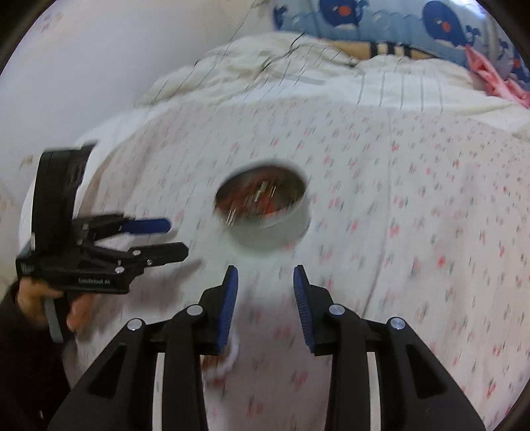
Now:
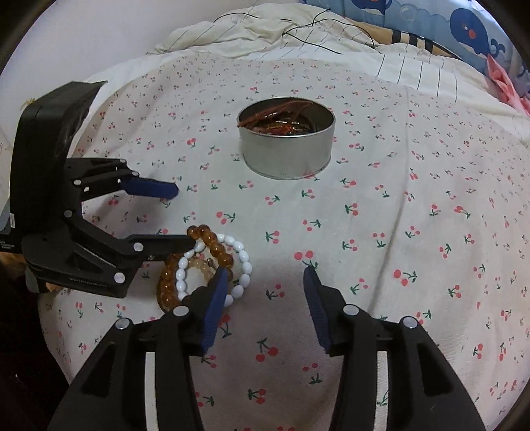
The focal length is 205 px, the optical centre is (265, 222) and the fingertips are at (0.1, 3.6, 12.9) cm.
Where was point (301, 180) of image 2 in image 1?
[280, 256]
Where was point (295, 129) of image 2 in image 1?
[273, 197]
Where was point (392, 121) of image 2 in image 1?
[373, 163]
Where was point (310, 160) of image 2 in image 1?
[288, 234]
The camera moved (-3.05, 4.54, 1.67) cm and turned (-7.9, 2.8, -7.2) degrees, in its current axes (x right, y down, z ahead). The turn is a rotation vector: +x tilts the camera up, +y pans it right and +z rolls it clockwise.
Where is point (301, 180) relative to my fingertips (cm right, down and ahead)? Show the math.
Same point in image 1: (280, 256)
Lens distortion: small
Without the rotation = (280, 256) rotated by (7.9, -2.8, 7.2) degrees = (267, 228)
Shift in y = 228 - 180 = 48 px
Pixels from centre = 228 - 222 = 6 px
Depth = (focal length × move down - pixels from centre × move ahead) / shift = (205 × 4.54 - 6 × 1.67) / 48 = (930.7 - 10.02) / 48 = 920.68 / 48 = 19.2 cm
Right of the camera = (x - centre x) × depth / focal length = (301 - 265) × 19.2 / 205 = 3.4 cm
Down from the camera = (y - centre y) × depth / focal length = (180 - 222) × 19.2 / 205 = -3.9 cm
From the fingertips = (right, down, depth) - fingertips = (3.4, -3.9, 19.2) - (0.1, 3.6, 12.9) = (3.3, -7.5, 6.3) cm
Between the fingers? no
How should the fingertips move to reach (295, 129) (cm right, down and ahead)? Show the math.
Same point in image 1: (273, 197)
Lens distortion: too large to triangulate
Depth by eye ≈ 20.4 cm
Right of the camera ≈ 3.3 cm
Down from the camera ≈ -10.0 cm
From the fingertips = (right, down, depth) - fingertips = (3.3, -10.0, 20.4) - (0.1, 3.6, 12.9) = (3.2, -13.6, 7.5) cm
Between the fingers? no
